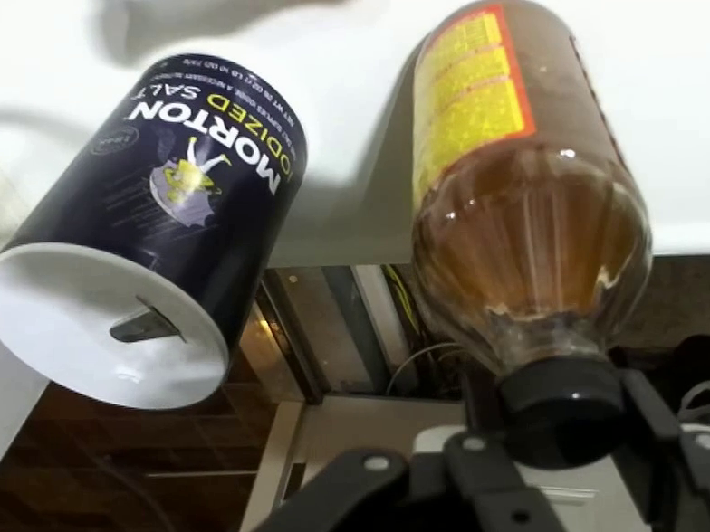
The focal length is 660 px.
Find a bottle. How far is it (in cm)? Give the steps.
Location: (529, 238)
Endpoints: (416, 204), (626, 167)
Apparent span = sqrt((626 - 416)^2 + (204 - 167)^2) = 213 px
Real span ≈ 5.7 cm
Distance = focal length * real span / apparent span = 660 * 5.7 / 213 = 17.7 cm
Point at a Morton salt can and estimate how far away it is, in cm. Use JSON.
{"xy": [119, 283], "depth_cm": 21.4}
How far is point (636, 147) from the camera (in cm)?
30.8
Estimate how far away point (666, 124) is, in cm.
29.9
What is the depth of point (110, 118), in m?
0.262
